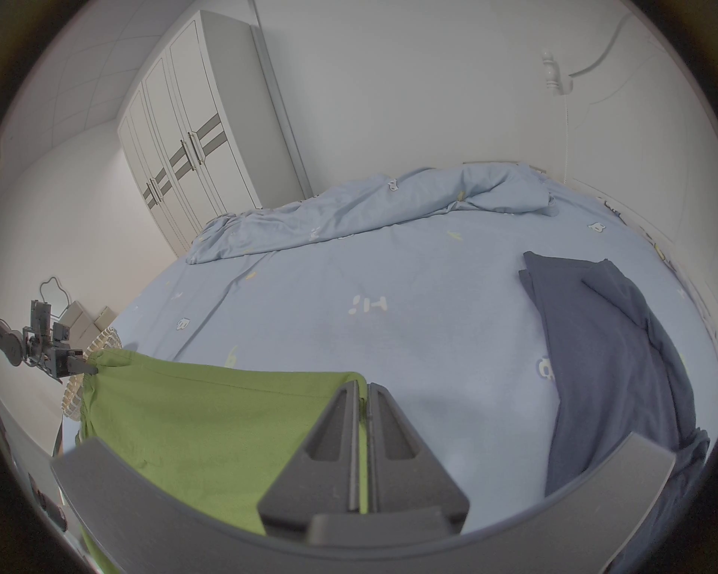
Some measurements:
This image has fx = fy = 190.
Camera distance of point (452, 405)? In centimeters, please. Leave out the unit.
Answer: 13.1
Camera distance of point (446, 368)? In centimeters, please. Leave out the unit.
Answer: 15.7
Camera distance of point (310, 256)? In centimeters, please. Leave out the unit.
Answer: 39.8
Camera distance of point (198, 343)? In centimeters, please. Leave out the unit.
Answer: 25.9
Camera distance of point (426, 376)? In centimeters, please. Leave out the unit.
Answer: 15.6
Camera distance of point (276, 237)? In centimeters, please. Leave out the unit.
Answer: 50.7
